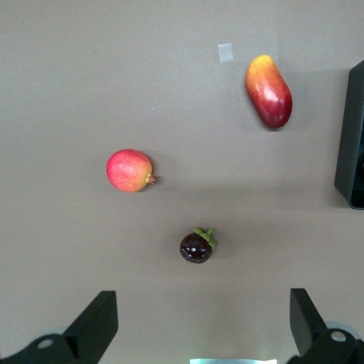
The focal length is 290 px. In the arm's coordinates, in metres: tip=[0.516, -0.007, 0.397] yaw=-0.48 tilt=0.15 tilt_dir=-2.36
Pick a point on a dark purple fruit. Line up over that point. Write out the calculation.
Dark purple fruit: at (196, 246)
Going straight down, the gripper lands at: (228, 168)
Offset right in the image: about -0.059 m
Offset up in the image: about -0.136 m
Image right, in the arm's axes = (cos(yaw), sin(yaw)) = (cos(-0.48), sin(-0.48)) = (0.887, -0.462)
Image up, in the arm's axes = (-sin(yaw), cos(yaw)) = (0.462, 0.887)
Move = offset right * image right + offset up * image up = -0.059 * (0.887, -0.462) + (-0.136) * (0.462, 0.887) = (-0.115, -0.093) m
Goal = tip + move = (0.516, -0.007) + (-0.115, -0.093) = (0.401, -0.100) m
Length of the move = sqrt((-0.115)^2 + (-0.093)^2) = 0.148 m
Lined up already (within 0.02 m)? 0.148 >= 0.02, so no
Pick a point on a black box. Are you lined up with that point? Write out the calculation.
Black box: at (352, 122)
Going straight down, the gripper lands at: (228, 168)
Offset right in the image: about 0.207 m
Offset up in the image: about 0.083 m
Image right, in the arm's axes = (cos(yaw), sin(yaw)) = (cos(-0.48), sin(-0.48)) = (0.887, -0.462)
Image up, in the arm's axes = (-sin(yaw), cos(yaw)) = (0.462, 0.887)
Move = offset right * image right + offset up * image up = 0.207 * (0.887, -0.462) + 0.083 * (0.462, 0.887) = (0.222, -0.022) m
Goal = tip + move = (0.516, -0.007) + (0.222, -0.022) = (0.738, -0.029) m
Length of the move = sqrt(0.222^2 + (-0.022)^2) = 0.223 m
Lined up (within 0.02 m)? 0.223 >= 0.02, so no
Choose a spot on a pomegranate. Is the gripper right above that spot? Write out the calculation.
Pomegranate: at (130, 170)
Going straight down, the gripper lands at: (228, 168)
Offset right in the image: about -0.163 m
Offset up in the image: about 0.011 m
Image right, in the arm's axes = (cos(yaw), sin(yaw)) = (cos(-0.48), sin(-0.48)) = (0.887, -0.462)
Image up, in the arm's axes = (-sin(yaw), cos(yaw)) = (0.462, 0.887)
Move = offset right * image right + offset up * image up = -0.163 * (0.887, -0.462) + 0.011 * (0.462, 0.887) = (-0.139, 0.085) m
Goal = tip + move = (0.516, -0.007) + (-0.139, 0.085) = (0.377, 0.078) m
Length of the move = sqrt((-0.139)^2 + 0.085^2) = 0.163 m
Lined up (within 0.02 m)? 0.163 >= 0.02, so no
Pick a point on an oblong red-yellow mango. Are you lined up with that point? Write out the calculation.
Oblong red-yellow mango: at (268, 91)
Going straight down, the gripper lands at: (228, 168)
Offset right in the image: about 0.070 m
Offset up in the image: about 0.134 m
Image right, in the arm's axes = (cos(yaw), sin(yaw)) = (cos(-0.48), sin(-0.48)) = (0.887, -0.462)
Image up, in the arm's axes = (-sin(yaw), cos(yaw)) = (0.462, 0.887)
Move = offset right * image right + offset up * image up = 0.070 * (0.887, -0.462) + 0.134 * (0.462, 0.887) = (0.124, 0.087) m
Goal = tip + move = (0.516, -0.007) + (0.124, 0.087) = (0.640, 0.080) m
Length of the move = sqrt(0.124^2 + 0.087^2) = 0.151 m
Lined up (within 0.02 m)? 0.151 >= 0.02, so no
